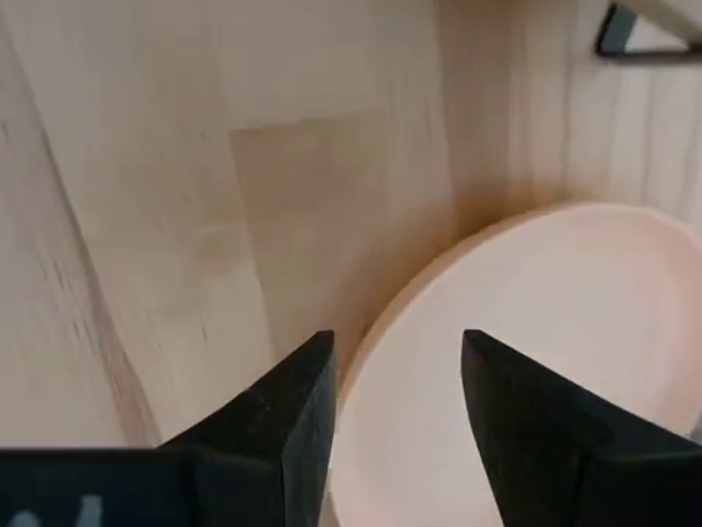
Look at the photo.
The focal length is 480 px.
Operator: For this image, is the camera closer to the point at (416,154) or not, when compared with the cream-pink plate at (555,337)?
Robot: Yes.
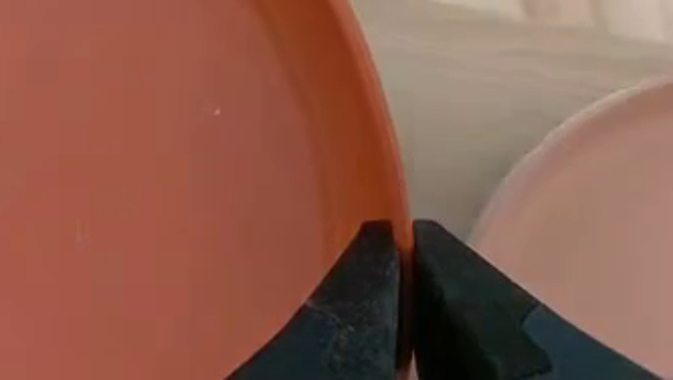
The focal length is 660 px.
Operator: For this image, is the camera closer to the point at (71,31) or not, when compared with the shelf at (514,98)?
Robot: Yes.
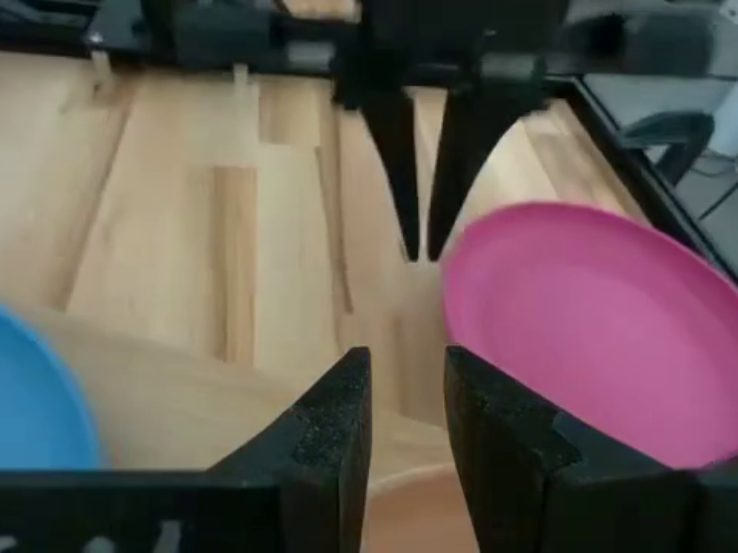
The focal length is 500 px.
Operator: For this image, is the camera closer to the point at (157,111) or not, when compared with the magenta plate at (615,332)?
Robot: No.
